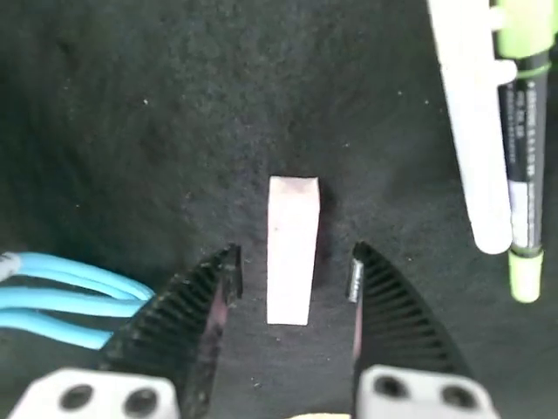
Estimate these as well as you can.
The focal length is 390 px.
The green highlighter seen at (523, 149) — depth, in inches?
Estimated at 4.4 inches.
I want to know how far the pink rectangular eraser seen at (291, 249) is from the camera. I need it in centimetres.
Roughly 13.4 centimetres.
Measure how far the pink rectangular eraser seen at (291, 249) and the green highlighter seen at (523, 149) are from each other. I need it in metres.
Approximately 0.075 metres.
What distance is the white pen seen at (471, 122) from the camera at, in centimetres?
10.8 centimetres, roughly.
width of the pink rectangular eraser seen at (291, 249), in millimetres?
The pink rectangular eraser seen at (291, 249): about 16 millimetres.
